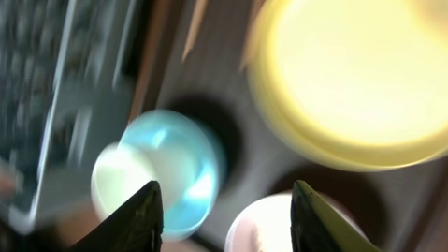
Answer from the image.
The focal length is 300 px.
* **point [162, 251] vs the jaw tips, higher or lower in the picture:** Lower
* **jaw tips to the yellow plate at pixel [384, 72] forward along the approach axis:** 16.3 cm
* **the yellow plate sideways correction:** Right: 13.2 cm
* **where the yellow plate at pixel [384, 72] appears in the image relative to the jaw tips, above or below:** Above
